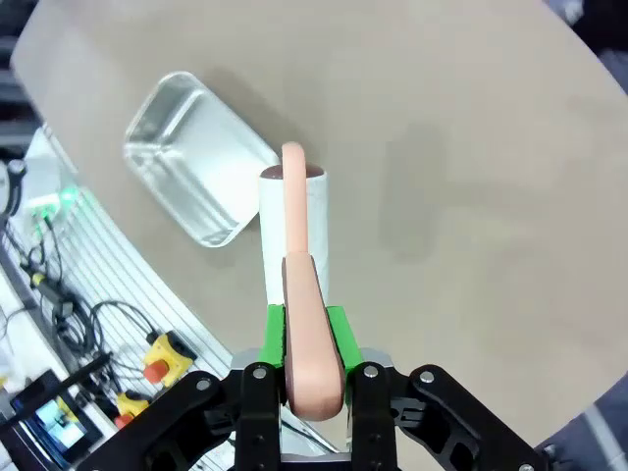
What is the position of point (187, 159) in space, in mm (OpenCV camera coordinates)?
(-160, -103, 419)

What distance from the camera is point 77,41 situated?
0.43 metres

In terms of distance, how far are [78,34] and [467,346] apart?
0.75 metres

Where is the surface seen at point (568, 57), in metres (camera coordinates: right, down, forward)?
(0.288, -0.210, 0.294)

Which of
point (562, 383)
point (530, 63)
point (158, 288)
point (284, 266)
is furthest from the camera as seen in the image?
point (158, 288)

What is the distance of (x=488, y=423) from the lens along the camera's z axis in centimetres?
8.1

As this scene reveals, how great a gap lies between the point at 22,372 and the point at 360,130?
1.22 m

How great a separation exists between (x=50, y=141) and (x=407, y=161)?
793mm

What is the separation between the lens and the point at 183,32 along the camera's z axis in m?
0.39

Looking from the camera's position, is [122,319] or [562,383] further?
[122,319]

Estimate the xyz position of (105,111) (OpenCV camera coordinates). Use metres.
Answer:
(-0.311, -0.192, 0.438)

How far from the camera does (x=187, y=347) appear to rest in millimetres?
653

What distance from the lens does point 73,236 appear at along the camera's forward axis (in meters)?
0.68

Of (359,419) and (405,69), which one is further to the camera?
(405,69)

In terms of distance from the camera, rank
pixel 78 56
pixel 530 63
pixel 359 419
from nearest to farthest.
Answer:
1. pixel 359 419
2. pixel 530 63
3. pixel 78 56

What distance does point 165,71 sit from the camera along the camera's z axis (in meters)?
0.41

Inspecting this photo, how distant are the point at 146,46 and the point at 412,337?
518 mm

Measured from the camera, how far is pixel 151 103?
35.7 centimetres

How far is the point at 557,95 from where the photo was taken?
1.010 feet

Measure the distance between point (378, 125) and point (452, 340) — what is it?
25.9 cm

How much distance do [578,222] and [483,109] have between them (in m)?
0.17

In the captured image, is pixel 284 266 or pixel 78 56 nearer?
pixel 284 266

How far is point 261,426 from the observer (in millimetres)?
82
